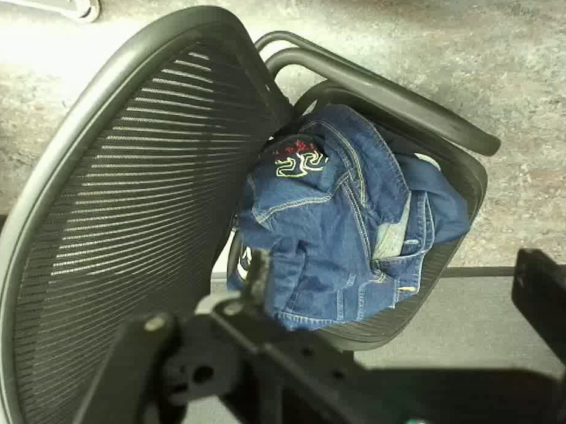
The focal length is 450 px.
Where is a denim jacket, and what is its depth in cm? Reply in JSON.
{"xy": [326, 198], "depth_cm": 67.4}
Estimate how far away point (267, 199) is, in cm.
73.0
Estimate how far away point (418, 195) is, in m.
0.74
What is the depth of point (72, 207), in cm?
40.9
